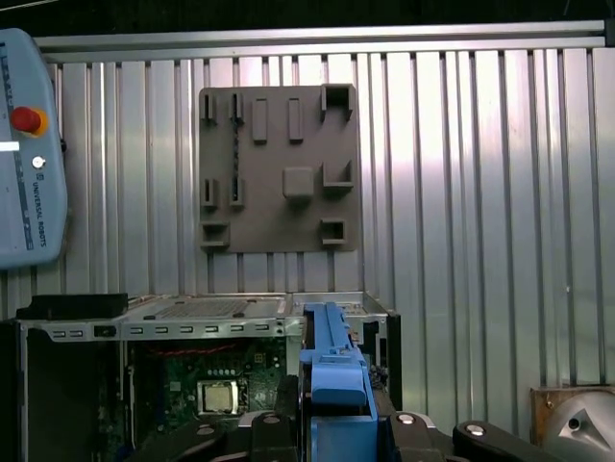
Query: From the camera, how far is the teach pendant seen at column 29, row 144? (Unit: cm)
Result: 46.4 cm from the camera.
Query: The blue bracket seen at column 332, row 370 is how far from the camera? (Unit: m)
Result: Roughly 0.126 m.
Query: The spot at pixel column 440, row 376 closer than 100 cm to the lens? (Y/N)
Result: Y
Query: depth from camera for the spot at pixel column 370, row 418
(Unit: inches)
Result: About 4.6 in.
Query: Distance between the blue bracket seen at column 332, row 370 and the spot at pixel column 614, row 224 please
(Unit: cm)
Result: Around 55.6 cm.
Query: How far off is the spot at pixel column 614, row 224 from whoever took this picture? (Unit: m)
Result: Around 0.504 m.
